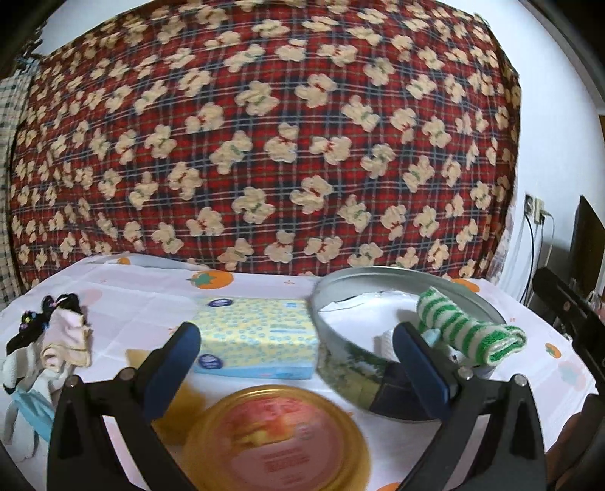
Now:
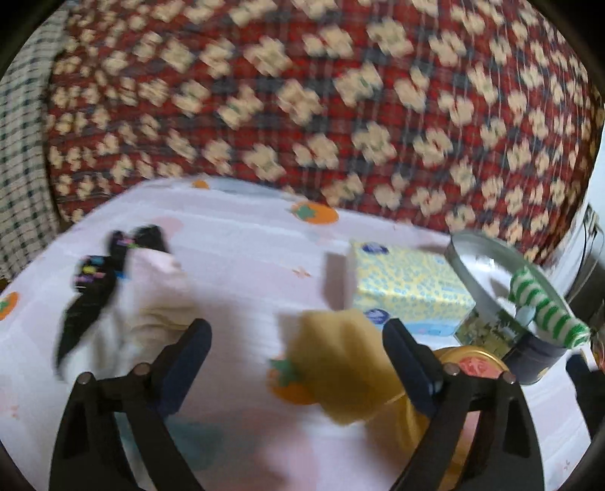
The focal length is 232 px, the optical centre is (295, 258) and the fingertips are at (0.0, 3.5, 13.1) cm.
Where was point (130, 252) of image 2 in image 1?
[54, 310]
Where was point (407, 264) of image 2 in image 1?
[243, 313]
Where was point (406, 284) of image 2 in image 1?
[229, 330]
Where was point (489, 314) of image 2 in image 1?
[339, 350]
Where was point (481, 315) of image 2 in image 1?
[332, 353]
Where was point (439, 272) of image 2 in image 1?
[280, 315]
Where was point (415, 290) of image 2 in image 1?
[236, 334]
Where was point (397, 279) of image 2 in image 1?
[222, 326]
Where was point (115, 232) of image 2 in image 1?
[47, 297]
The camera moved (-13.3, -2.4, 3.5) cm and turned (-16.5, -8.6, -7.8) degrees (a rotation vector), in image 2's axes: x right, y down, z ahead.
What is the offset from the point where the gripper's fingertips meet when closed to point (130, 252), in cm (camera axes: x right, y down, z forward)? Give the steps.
Match in image 1: (54, 310)
Lens distortion: too large to triangulate
Depth by eye ≈ 19.4 cm
Right of the camera ≈ -17.0 cm
Down from the camera ≈ -0.7 cm
From the fingertips = (right, down, depth) − fingertips = (-17.0, -0.7, 19.4) − (0.0, 3.5, 13.1) = (-17.0, -4.2, 6.3) cm
Between the fingers? no
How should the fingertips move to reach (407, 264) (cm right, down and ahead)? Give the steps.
Match in image 1: (243, 313)
Lens distortion: too large to triangulate
Depth by eye ≈ 21.1 cm
Right of the camera ≈ 11.1 cm
Down from the camera ≈ 0.6 cm
From the fingertips = (right, down, depth) − fingertips = (11.1, 0.6, 21.1) − (0.0, 3.5, 13.1) = (11.1, -2.9, 8.0) cm
Between the fingers? no
